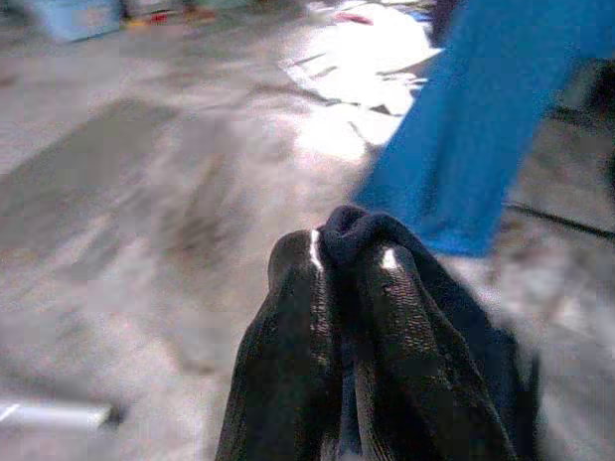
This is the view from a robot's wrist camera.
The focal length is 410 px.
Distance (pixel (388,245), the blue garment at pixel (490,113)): 26.7 in
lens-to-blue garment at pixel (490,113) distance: 26.0 in
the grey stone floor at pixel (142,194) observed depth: 41.9 in
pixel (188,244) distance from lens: 38.1 in
